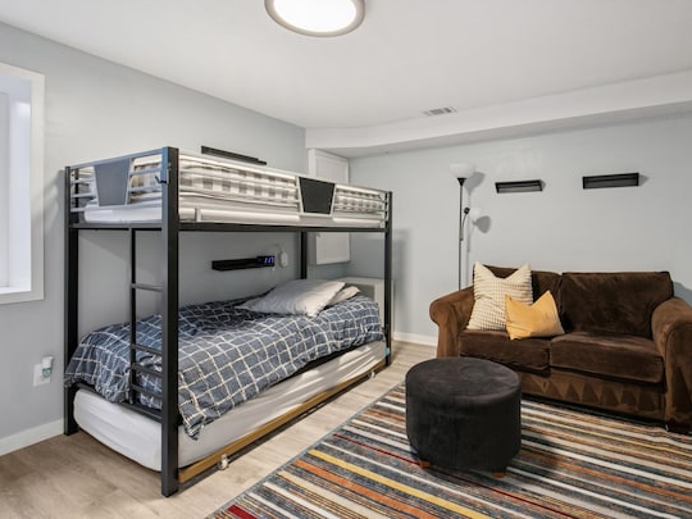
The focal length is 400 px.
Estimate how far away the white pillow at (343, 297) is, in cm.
359.2
